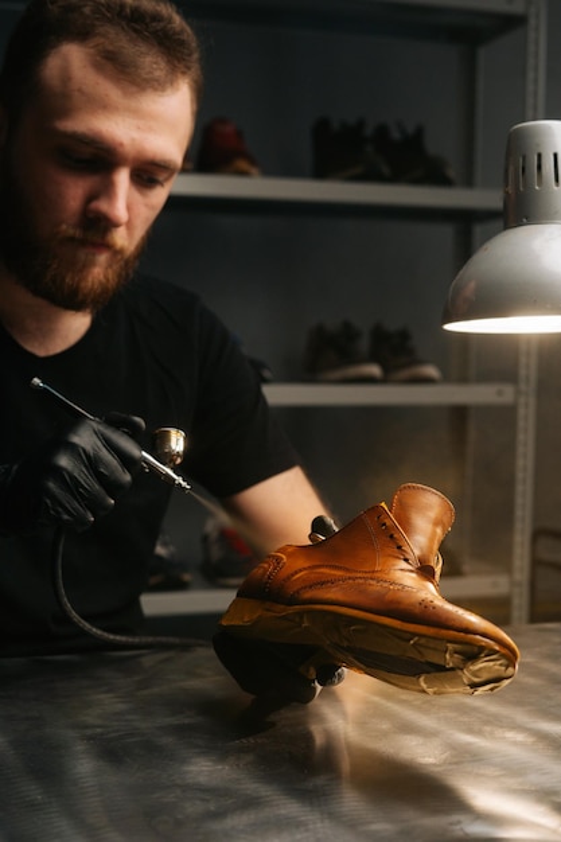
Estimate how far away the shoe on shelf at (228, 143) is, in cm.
218.9
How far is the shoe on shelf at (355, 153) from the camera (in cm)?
229.9
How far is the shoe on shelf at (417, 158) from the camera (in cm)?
232.4
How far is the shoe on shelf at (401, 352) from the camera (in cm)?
235.5
